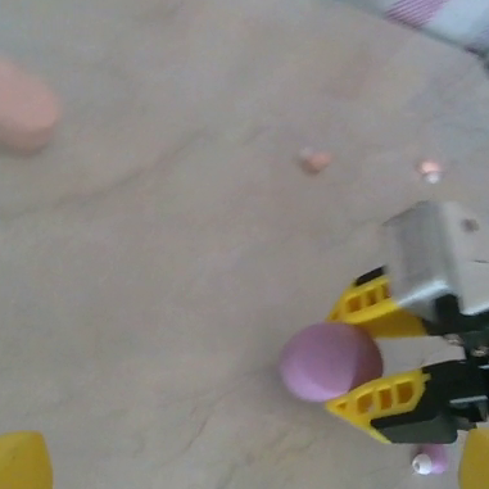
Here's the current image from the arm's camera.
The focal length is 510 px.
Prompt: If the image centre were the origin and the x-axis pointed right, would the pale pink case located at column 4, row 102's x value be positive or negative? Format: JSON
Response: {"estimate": "negative"}

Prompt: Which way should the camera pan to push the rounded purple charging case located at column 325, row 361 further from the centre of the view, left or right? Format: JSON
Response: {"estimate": "left"}

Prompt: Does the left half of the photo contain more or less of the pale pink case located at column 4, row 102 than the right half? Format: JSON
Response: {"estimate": "more"}

